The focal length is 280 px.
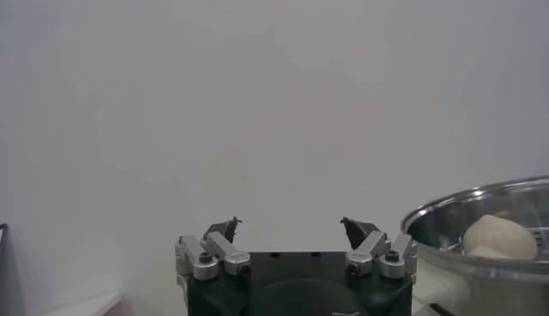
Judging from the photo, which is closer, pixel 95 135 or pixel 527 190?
pixel 527 190

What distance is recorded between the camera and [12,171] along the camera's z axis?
0.708 metres

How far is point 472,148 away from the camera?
0.637 m

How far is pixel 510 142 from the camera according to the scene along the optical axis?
2.068ft

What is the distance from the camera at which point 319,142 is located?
0.673 m

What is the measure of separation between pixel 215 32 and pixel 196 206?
0.427m

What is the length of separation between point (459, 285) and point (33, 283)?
926mm

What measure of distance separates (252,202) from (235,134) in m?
0.169

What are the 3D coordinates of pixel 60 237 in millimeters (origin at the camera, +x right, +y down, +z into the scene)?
(-545, 197, 706)

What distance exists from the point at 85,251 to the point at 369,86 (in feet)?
2.654

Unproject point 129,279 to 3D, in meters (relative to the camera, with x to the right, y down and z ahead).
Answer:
(-0.367, 0.299, 0.698)

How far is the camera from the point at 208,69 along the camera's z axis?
0.688 metres

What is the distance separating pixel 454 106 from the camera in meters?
0.644

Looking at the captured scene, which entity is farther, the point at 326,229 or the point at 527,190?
the point at 326,229

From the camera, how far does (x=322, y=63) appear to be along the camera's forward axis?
0.672 m

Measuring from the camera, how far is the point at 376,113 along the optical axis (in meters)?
0.663

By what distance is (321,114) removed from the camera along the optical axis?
0.673 metres

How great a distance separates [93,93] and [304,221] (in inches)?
24.13

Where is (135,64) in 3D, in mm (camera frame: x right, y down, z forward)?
(-350, -234, 695)

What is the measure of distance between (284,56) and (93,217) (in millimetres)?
619

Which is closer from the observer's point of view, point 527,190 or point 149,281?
point 527,190
